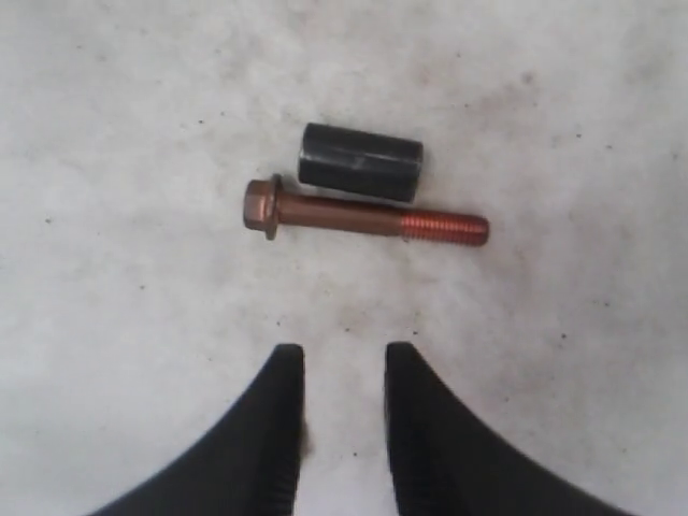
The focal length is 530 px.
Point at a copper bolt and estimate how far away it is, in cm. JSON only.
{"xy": [367, 217], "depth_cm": 15.7}
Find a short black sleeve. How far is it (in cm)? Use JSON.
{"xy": [360, 161], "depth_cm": 14.8}
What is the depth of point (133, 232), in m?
0.179
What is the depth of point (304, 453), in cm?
21.1
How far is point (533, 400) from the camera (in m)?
0.189
